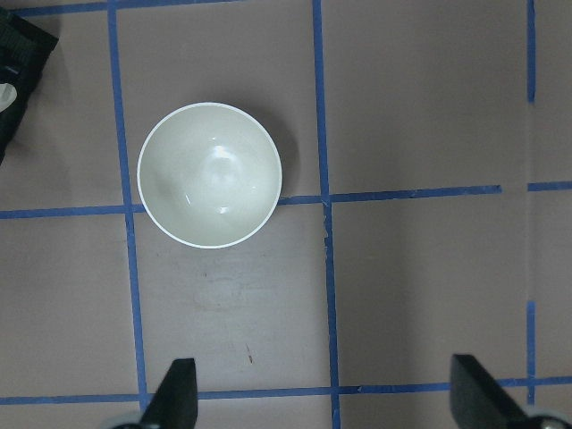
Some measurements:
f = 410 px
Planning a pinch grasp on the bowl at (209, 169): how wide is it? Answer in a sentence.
Edge to edge, the bowl at (209, 169) spans 15.1 cm.

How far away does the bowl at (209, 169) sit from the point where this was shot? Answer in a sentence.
The camera sees the bowl at (209, 169) at a depth of 49.1 cm.

